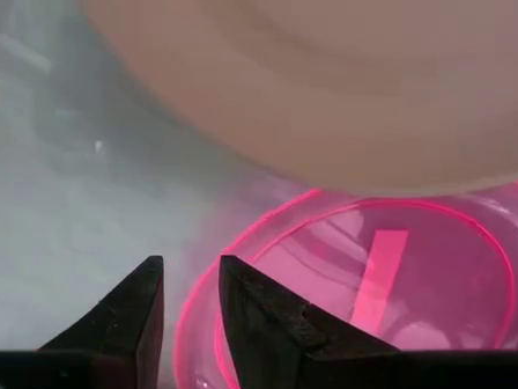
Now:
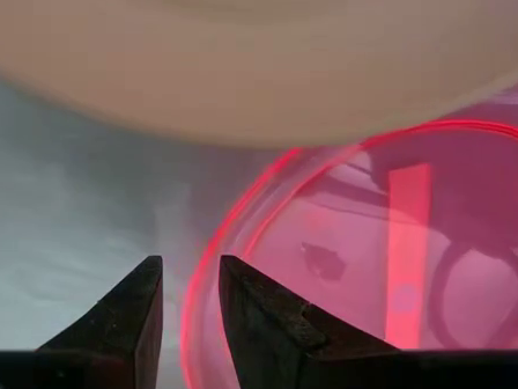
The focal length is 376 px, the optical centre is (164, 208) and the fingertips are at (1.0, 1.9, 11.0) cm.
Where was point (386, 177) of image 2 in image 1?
[372, 235]
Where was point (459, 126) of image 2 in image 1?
[438, 210]
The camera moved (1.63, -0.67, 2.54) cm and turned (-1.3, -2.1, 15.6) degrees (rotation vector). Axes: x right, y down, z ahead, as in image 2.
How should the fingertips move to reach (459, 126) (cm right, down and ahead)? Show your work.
In image 1: (438, 210)
Lens distortion: small
Corrected for the turn = (438, 210) rotated by (1.3, 2.1, -15.6) degrees = (449, 124)
Parallax in x = 449 − 459 = -10 px
Pixels from centre = 449 − 164 = 285 px
Depth = (focal length × move right − pixels from centre × move ahead) ÷ parallax = (376 × 1.63 − 285 × 2.54) ÷ (-10) = (612.88 − 723.9) ÷ (-10) = -111.02 ÷ (-10) = 11.1 cm
Right of the camera = (x − centre x) × depth ÷ focal length = (459 − 164) × 11.1 ÷ 376 = 8.7 cm
Down from the camera = (y − centre y) × depth ÷ focal length = (126 − 208) × 11.1 ÷ 376 = -2.4 cm
Offset = (right, down, depth) − fingertips = (8.7, -2.4, 11.1) − (1.0, 1.9, 11.0) = (7.7, -4.3, 0.1) cm
Between the fingers? no
